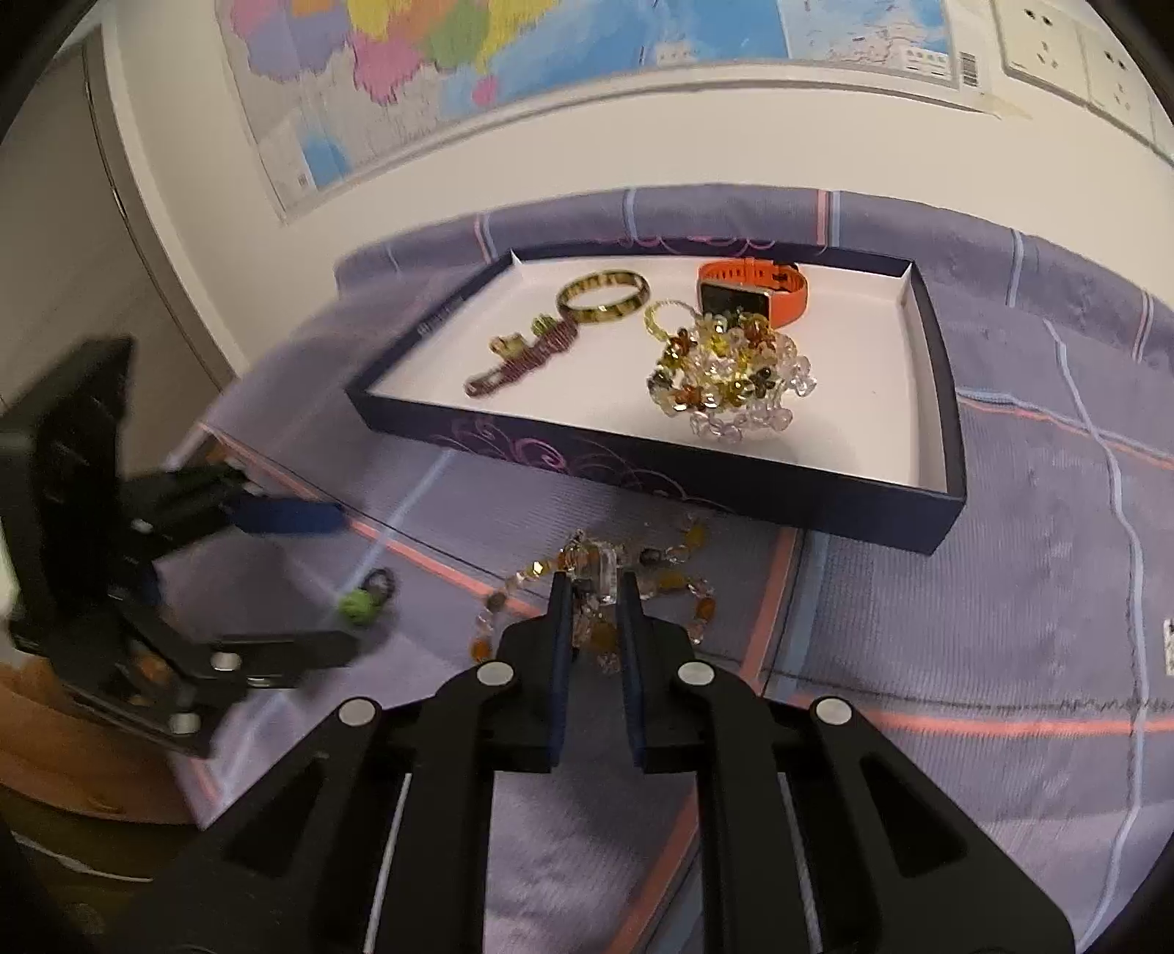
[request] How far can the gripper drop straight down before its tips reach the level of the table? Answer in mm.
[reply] 17 millimeters
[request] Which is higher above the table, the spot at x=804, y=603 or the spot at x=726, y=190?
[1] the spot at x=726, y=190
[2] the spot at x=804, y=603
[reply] [1]
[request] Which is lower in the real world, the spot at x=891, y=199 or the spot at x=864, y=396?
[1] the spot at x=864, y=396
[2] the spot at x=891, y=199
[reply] [1]
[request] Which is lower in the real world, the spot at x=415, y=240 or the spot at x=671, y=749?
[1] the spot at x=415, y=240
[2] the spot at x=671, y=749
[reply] [1]
